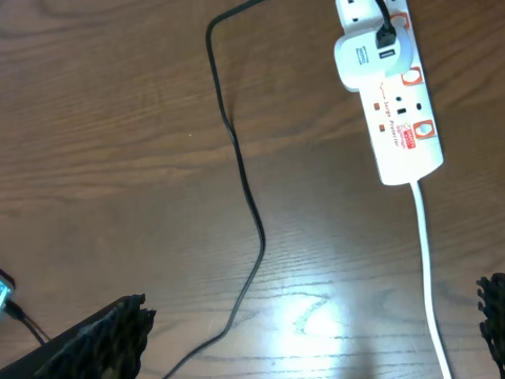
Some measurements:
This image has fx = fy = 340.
What lateral correction lines the TCP up with the narrow white red-marked power strip at 395,95?
[a] 9.1 centimeters to the right [b] 9.1 centimeters to the left
a
In the picture from the camera on the wrist, what's the up/down difference between the narrow white red-marked power strip at 395,95 and the gripper's direction line?
1.4 centimeters up.
Does the TCP fall short of the narrow white red-marked power strip at 395,95 after 20 centimeters along its heading?
[a] No [b] Yes
b
